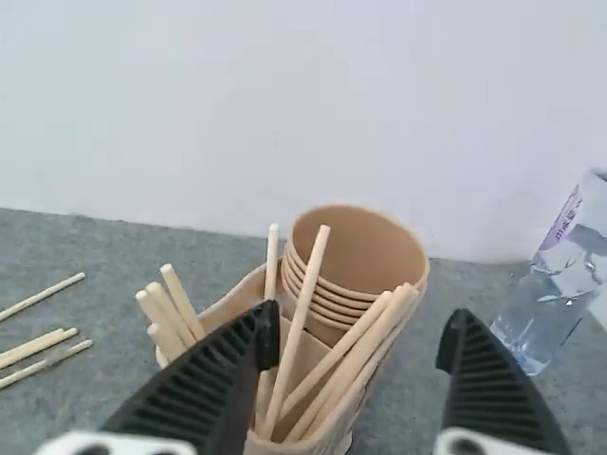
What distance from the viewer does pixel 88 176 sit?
482 millimetres

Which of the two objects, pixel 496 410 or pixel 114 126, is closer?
pixel 496 410

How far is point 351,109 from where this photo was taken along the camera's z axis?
0.460 meters

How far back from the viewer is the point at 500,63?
0.442 m

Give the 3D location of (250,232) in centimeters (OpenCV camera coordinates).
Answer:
(-5.9, 0.9, 53.5)

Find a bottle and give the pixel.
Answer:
(550,295)

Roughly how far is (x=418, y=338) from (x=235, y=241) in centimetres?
22.4

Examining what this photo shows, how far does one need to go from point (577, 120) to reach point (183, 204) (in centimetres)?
45.8

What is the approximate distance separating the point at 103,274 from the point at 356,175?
11.44 inches

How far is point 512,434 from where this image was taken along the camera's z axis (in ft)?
0.255

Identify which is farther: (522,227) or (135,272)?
(522,227)

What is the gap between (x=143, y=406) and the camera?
3.27 inches

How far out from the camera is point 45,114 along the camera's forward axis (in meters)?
0.442

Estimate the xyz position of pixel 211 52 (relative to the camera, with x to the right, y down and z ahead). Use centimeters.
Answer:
(-8.5, -16.8, 42.0)

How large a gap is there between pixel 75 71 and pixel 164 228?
0.182 metres

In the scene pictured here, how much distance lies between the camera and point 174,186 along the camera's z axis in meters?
0.497

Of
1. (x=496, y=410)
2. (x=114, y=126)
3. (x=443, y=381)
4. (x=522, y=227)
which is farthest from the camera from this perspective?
(x=522, y=227)

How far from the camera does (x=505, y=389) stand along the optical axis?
0.291 ft
